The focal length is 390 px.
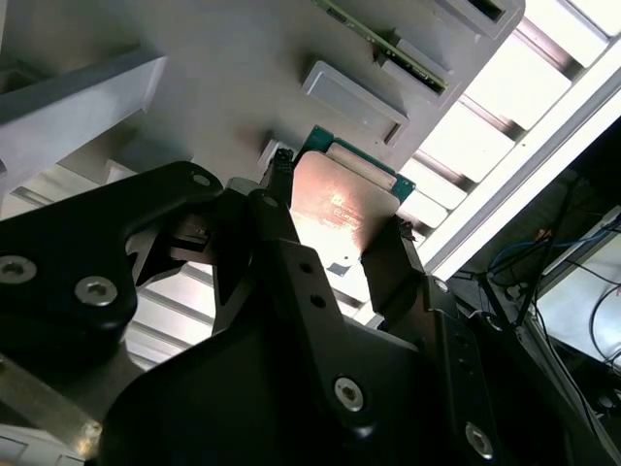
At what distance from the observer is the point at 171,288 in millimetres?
294

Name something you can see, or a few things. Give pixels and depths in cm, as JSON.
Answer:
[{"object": "grey plastic tray", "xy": [243, 58], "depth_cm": 19.8}, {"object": "cpu", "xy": [339, 208], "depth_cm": 14.5}]

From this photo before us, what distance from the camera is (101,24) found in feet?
0.629

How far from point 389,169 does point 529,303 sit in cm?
104.3

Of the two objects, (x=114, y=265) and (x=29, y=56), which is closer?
(x=114, y=265)

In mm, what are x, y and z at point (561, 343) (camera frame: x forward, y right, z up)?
(1338, 888, -394)

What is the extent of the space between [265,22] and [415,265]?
0.141 metres

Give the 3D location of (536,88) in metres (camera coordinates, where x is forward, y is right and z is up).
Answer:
(0.206, 0.123, 0.077)

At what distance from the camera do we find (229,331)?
0.075 metres

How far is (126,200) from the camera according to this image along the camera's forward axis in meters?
0.086

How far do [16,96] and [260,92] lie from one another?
116 mm

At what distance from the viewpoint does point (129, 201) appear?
8.6cm

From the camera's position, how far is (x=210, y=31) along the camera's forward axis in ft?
0.627

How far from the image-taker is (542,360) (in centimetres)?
106.6

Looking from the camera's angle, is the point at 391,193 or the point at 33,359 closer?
the point at 33,359

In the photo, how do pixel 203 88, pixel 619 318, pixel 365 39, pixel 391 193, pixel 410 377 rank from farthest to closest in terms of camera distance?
1. pixel 619 318
2. pixel 203 88
3. pixel 365 39
4. pixel 391 193
5. pixel 410 377

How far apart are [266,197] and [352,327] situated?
4.5 cm

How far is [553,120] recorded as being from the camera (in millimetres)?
215
